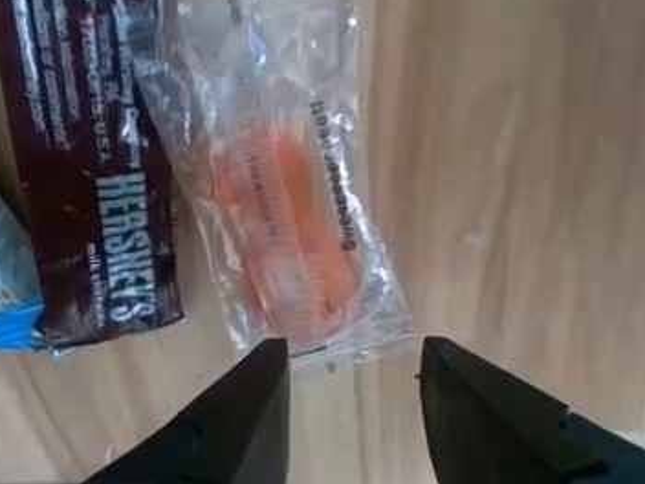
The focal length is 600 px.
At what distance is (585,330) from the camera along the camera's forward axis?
0.12m

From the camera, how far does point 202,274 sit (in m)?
0.12

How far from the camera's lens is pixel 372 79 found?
10.5 centimetres

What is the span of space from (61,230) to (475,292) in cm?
8.1

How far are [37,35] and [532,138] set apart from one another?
3.34 inches

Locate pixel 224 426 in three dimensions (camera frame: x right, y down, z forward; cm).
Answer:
(-1.2, 2.2, 7.0)

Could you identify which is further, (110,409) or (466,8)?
(110,409)

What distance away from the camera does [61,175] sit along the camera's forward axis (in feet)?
0.34

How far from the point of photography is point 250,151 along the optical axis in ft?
0.37

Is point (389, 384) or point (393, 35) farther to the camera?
point (389, 384)

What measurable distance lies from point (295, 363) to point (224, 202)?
41 millimetres

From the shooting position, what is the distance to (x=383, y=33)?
10.1 centimetres

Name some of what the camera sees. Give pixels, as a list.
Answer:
- clear-wrapped orange candy (286, 244)

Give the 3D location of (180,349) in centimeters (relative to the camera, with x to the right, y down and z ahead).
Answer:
(-3.3, 2.5, 13.5)

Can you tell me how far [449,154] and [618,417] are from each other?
0.239 ft

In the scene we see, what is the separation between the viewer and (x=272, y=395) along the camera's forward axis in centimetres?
8.1

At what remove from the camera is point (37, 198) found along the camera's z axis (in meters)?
0.10
